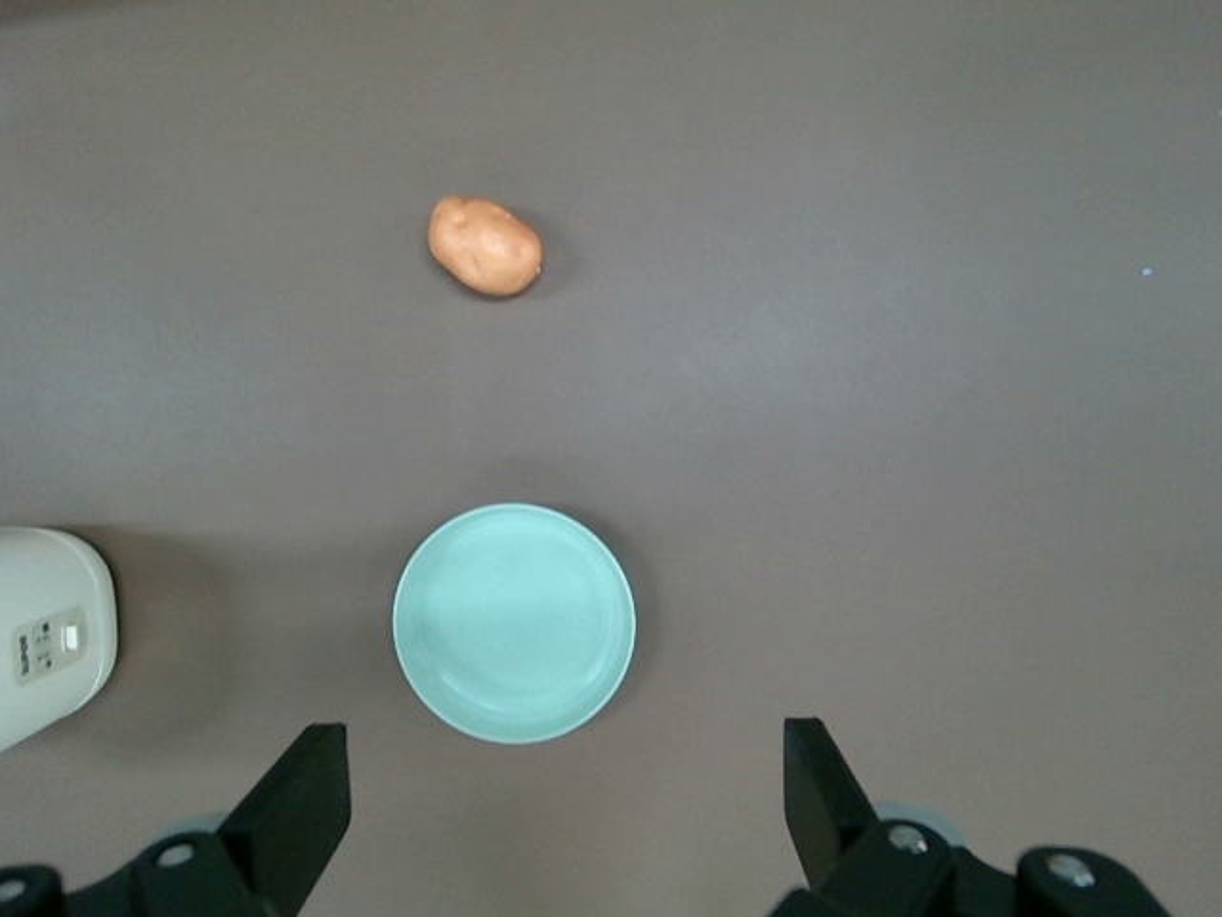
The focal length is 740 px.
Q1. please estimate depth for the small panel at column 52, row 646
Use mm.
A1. approx. 539 millimetres

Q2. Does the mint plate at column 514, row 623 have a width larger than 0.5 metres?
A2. nope

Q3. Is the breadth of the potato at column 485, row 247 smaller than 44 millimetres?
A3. nope

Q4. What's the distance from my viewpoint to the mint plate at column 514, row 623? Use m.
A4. approx. 0.621 metres

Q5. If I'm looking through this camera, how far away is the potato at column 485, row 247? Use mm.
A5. approx. 559 millimetres

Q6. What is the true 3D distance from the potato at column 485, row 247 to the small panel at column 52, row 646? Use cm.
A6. approx. 43.7 centimetres

